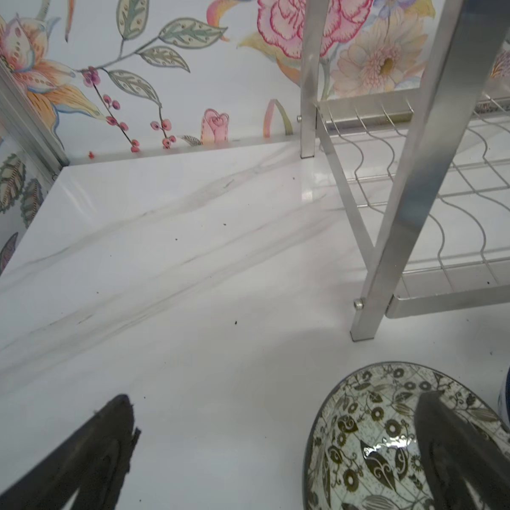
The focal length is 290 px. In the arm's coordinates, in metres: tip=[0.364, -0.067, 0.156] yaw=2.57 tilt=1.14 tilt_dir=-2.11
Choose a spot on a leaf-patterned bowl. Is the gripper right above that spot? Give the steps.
Leaf-patterned bowl: at (362, 457)
Going straight down, the gripper lands at: (287, 457)
Offset right in the image ≈ 0.053 m
Offset up in the image ≈ -0.001 m
Image right, in the arm's axes = (cos(yaw), sin(yaw)) = (cos(2.57), sin(2.57)) = (-0.841, 0.541)
Image up, in the arm's axes = (-sin(yaw), cos(yaw)) = (-0.541, -0.841)
Move = offset right × image right + offset up × image up = 0.053 × (-0.841, 0.541) + (-0.001) × (-0.541, -0.841) = (-0.044, 0.030) m
Goal = tip + move = (0.364, -0.067) + (-0.044, 0.030) = (0.320, -0.037) m
Distance to move = √((-0.044)² + 0.030²) = 0.053 m
Lined up (within 0.02 m)? 0.053 ≥ 0.02, so no
